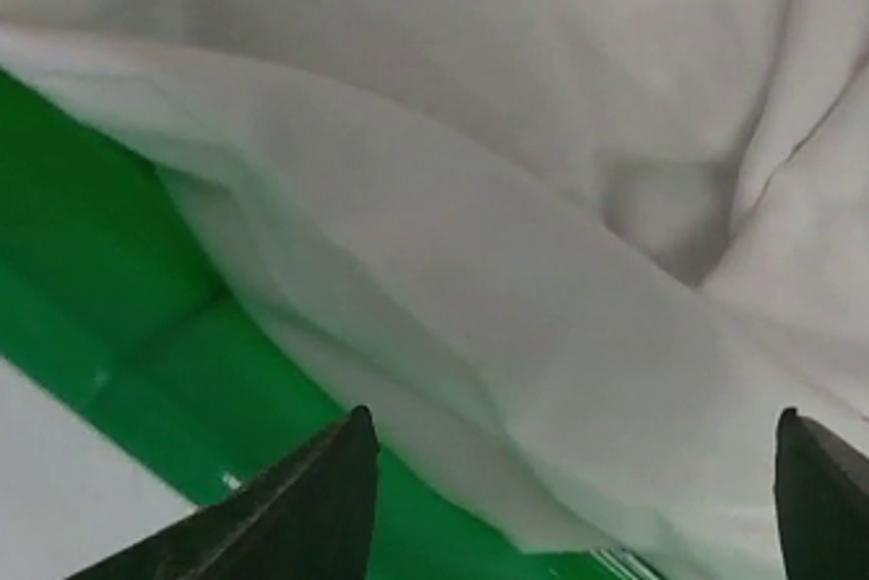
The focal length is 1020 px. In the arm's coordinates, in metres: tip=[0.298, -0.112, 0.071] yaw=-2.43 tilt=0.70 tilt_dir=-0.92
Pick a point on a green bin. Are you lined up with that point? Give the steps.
Green bin: pixel (9, 211)
Where the gripper would land if lowered vertically: (567, 407)
Offset right in the image ≈ -0.081 m
Offset up in the image ≈ 0.034 m
Image right, in the arm's axes = (cos(yaw), sin(yaw)) = (cos(-2.43), sin(-2.43)) = (-0.757, -0.653)
Image up, in the arm's axes = (-sin(yaw), cos(yaw)) = (0.653, -0.757)
Move = offset right × image right + offset up × image up = -0.081 × (-0.757, -0.653) + 0.034 × (0.653, -0.757) = (0.084, 0.027) m
Goal = tip + move = (0.298, -0.112) + (0.084, 0.027) = (0.382, -0.085) m
Length of the move = √(0.084² + 0.027²) = 0.088 m
Lined up (within 0.02 m)? 0.088 ≥ 0.02, so no
